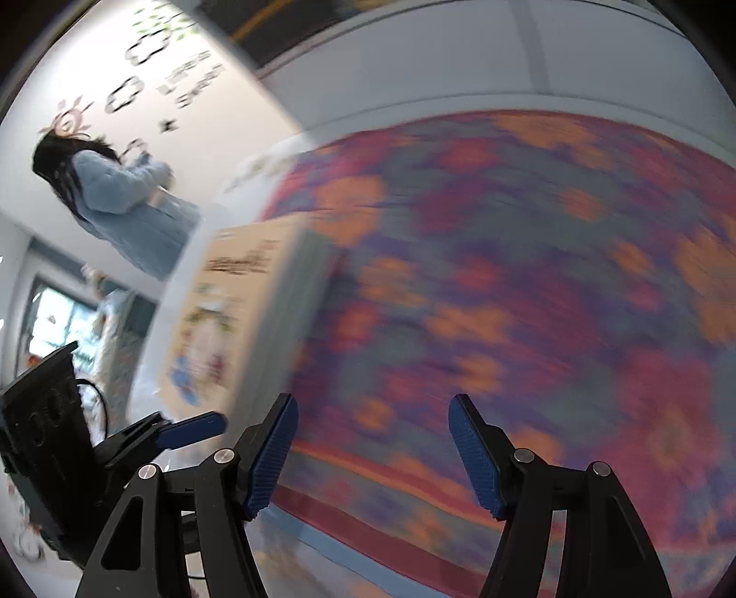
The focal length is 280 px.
Input: Does pixel (543, 417) appear deeper in the image than pixel (319, 495)?
Output: nope
Input: Give the depth of pixel (468, 126) relative to the camera. No need to be exact.
Output: about 0.28 m
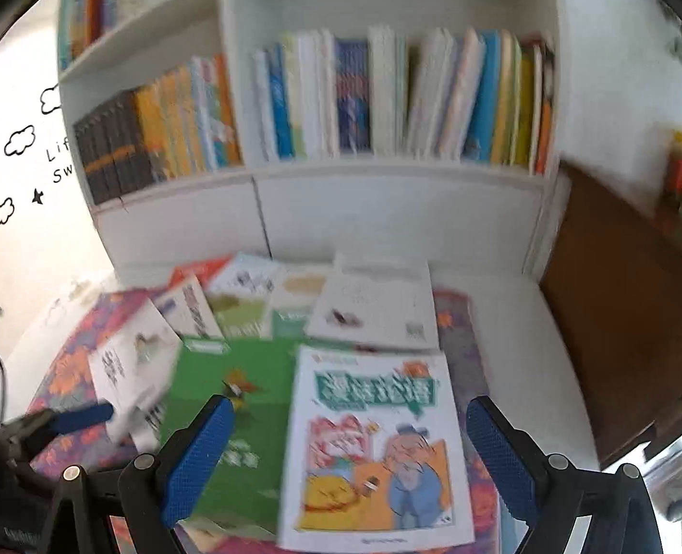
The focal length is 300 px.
Input: Does pixel (310, 157) appear deeper in the image than pixel (310, 502)?
Output: yep
Input: Give the depth of pixel (176, 159) relative to the camera. No need to be exact.
Output: about 0.51 m
